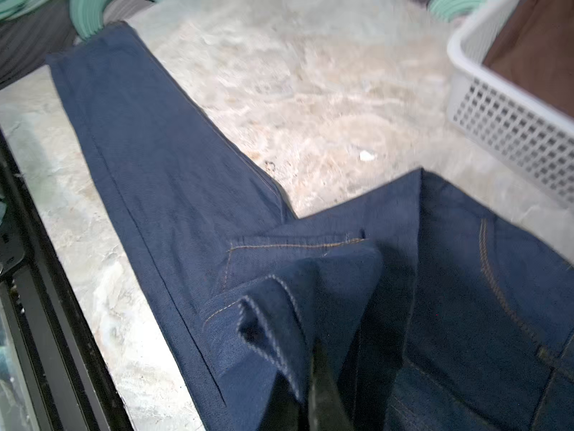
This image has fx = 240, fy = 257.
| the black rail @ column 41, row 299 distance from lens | 30.5 cm |
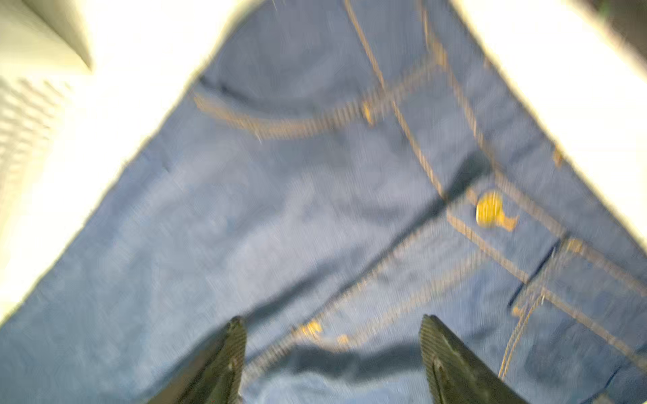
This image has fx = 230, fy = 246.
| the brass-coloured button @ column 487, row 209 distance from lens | 16.9 cm |
